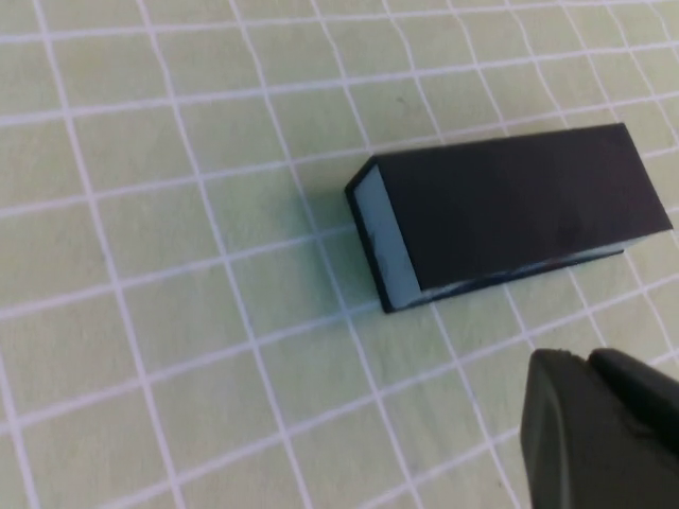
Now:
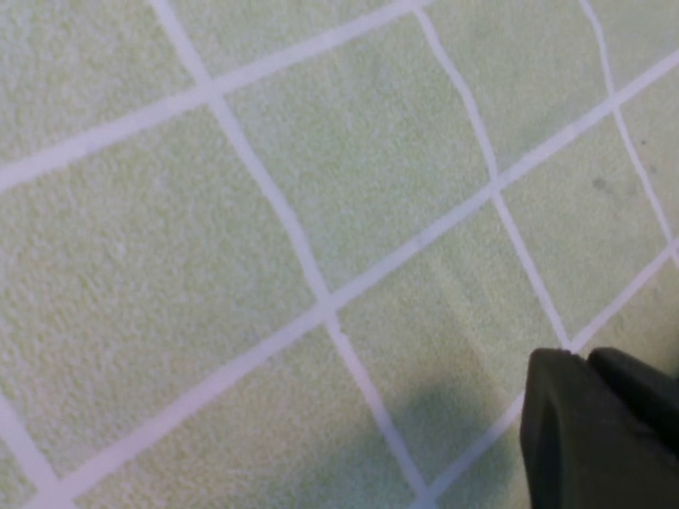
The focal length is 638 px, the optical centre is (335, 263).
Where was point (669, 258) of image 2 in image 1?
[444, 139]
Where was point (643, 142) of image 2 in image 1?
[436, 94]
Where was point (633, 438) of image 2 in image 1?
on the gripper
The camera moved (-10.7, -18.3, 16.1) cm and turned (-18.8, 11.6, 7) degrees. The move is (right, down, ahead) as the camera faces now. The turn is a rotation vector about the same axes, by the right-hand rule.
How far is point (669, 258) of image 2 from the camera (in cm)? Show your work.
In image 1: (444, 139)
Lens distortion: small
Without the rotation = (444, 139) rotated by (18.8, -11.6, -7) degrees = (287, -106)
Parallax in x = 287 - 669 = -382 px
Pixels from centre = 287 - 335 = -48 px
Depth = (focal length * move right - pixels from centre * move ahead) / parallax = (638 * (-10.7) - (-48) * 16.1) / (-382) = (-6826.6 - (-772.8)) / (-382) = -6053.8 / (-382) = 15.8 cm
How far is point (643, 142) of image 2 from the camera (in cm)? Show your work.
In image 1: (436, 94)
Lens distortion: small
Without the rotation = (436, 94) rotated by (18.8, -11.6, -7) degrees = (272, -164)
Parallax in x = 272 - 643 = -371 px
Pixels from centre = 272 - 335 = -63 px
Depth = (focal length * move right - pixels from centre * move ahead) / parallax = (638 * (-10.7) - (-63) * 16.1) / (-371) = (-6826.6 - (-1014.3)) / (-371) = -5812.3 / (-371) = 15.7 cm
